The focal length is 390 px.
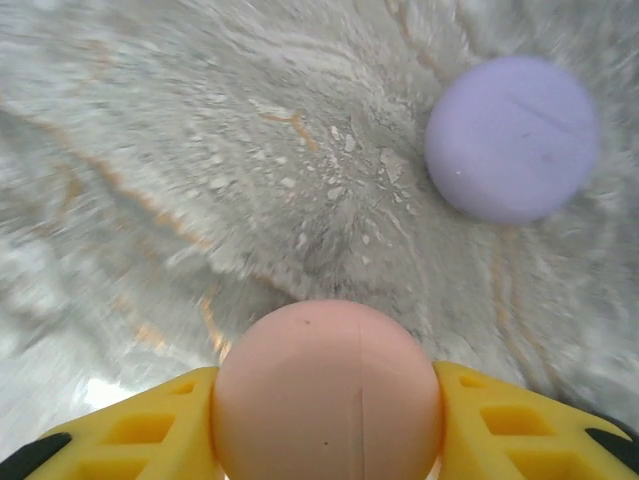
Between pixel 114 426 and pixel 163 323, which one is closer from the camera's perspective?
pixel 114 426

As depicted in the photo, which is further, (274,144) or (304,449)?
(274,144)

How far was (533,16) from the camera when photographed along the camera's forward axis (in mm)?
129

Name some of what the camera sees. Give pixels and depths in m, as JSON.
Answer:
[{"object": "round purple case", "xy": [512, 137], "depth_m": 0.111}, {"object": "round pale pink charging case", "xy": [328, 389], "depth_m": 0.073}]

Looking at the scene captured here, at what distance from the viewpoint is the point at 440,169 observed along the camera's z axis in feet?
0.38

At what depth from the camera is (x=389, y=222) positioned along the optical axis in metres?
0.13

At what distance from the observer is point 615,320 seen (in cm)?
13.3

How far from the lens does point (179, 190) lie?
128 millimetres

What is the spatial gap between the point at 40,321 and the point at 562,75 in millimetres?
180

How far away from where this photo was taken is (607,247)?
0.13 m

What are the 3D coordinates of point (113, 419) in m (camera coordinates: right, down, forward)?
(-0.038, 0.033, 0.071)

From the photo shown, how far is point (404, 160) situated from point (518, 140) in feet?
0.11

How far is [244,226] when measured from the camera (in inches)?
5.06

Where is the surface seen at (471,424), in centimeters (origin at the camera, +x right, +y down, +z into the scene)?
(2.7, 3.2, 6.8)

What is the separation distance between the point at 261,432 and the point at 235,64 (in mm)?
109

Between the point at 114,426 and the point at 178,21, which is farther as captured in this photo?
the point at 178,21

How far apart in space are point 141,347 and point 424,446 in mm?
97

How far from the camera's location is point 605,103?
0.13 m
